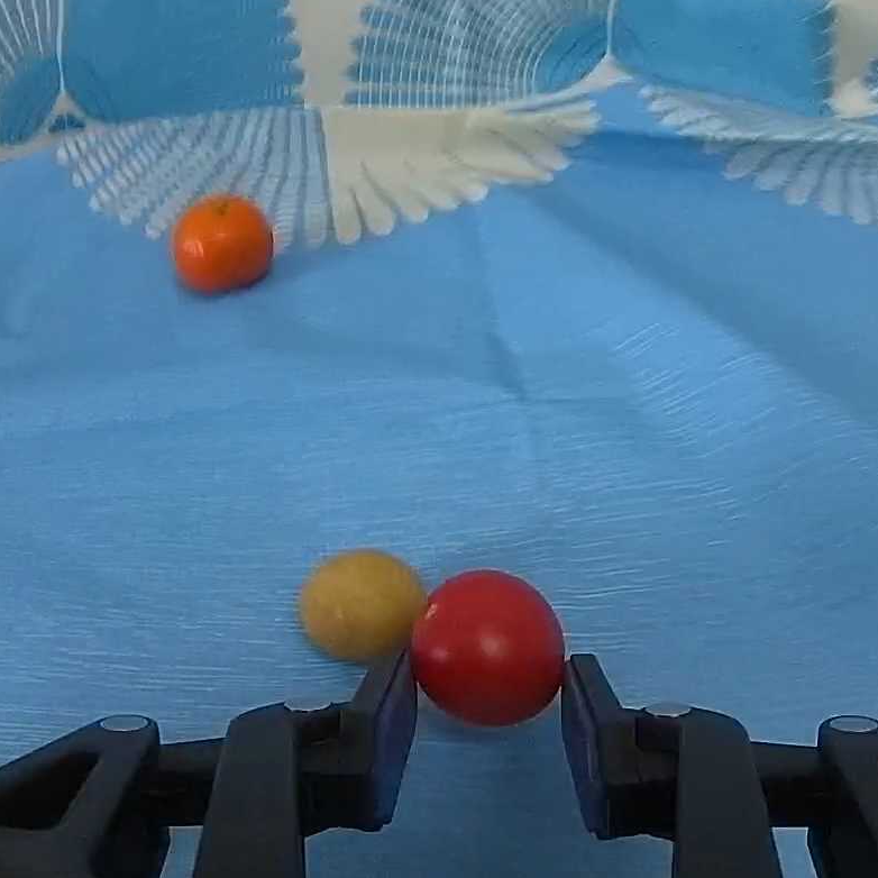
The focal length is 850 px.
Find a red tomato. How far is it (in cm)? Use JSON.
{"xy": [484, 636], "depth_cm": 12.6}
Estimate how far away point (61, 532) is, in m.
0.211
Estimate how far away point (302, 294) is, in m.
0.287
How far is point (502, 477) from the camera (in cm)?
22.1
